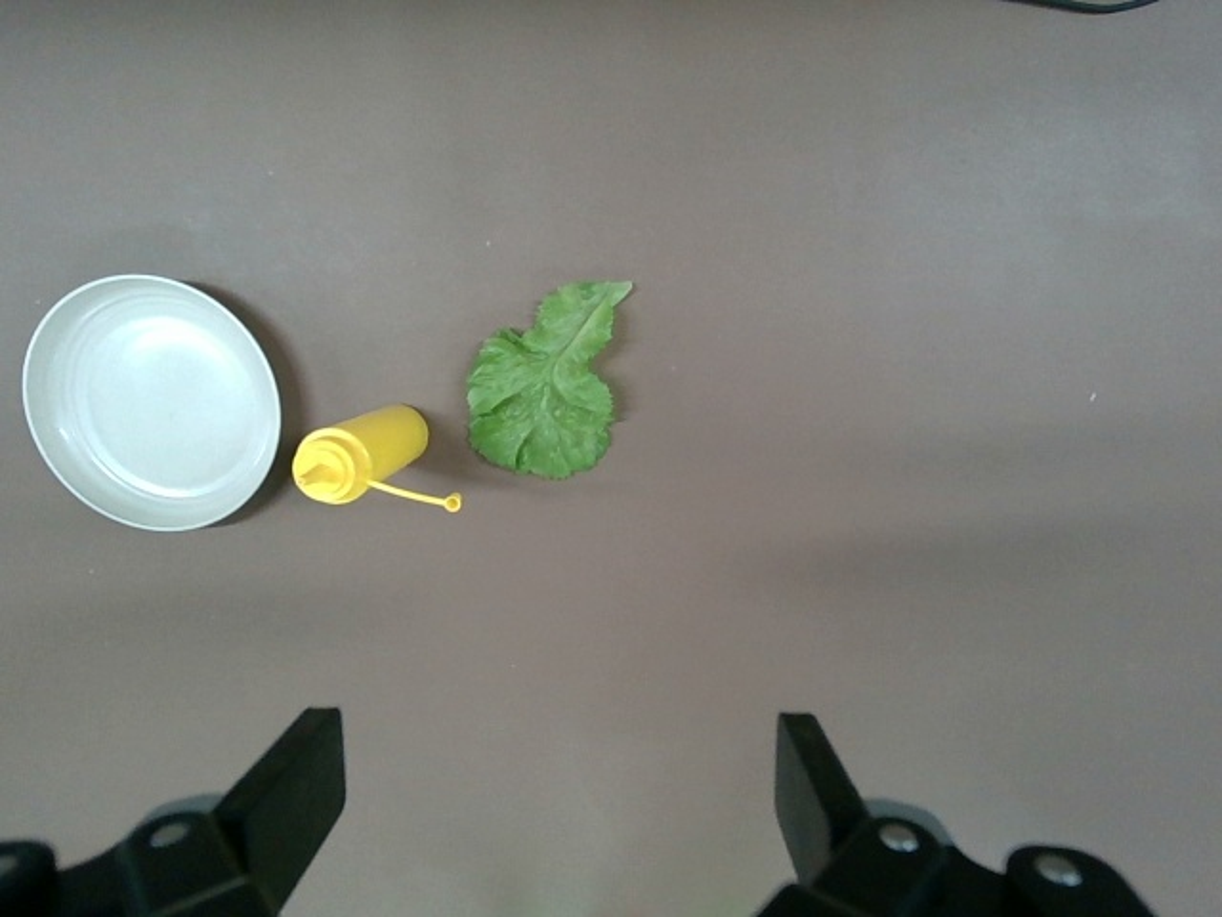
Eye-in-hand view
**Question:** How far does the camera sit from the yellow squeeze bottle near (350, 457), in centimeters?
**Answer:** 44.5 cm

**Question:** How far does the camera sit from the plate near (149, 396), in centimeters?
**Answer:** 57.9 cm

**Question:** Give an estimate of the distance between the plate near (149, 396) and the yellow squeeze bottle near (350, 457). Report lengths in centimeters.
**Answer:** 25.2 cm

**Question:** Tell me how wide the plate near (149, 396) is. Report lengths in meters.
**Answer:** 0.195 m

